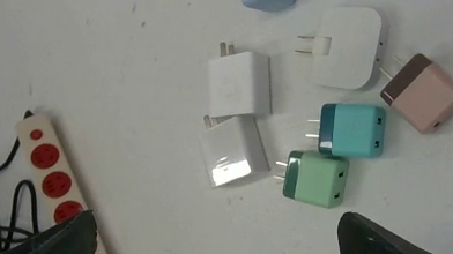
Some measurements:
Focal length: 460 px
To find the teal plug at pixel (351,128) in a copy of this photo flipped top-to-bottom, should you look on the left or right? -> right
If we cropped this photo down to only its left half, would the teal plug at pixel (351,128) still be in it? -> no
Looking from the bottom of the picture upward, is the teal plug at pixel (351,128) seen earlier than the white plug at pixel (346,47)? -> yes
